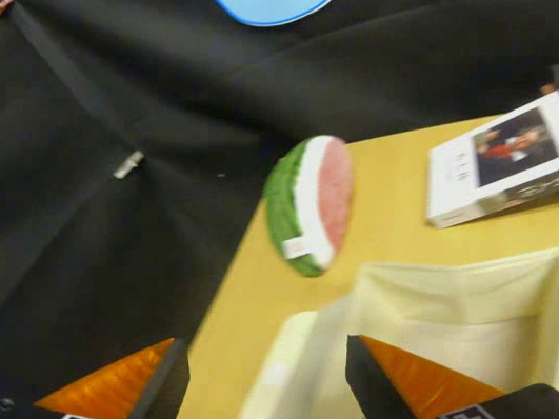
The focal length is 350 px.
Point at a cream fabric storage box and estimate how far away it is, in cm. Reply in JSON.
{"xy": [459, 317], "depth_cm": 32.8}
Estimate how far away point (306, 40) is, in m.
0.661
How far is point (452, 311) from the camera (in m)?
0.323
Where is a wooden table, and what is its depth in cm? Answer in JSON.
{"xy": [396, 233], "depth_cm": 54.1}
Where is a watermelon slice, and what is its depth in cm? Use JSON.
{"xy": [310, 203], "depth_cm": 54.3}
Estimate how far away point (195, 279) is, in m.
1.009
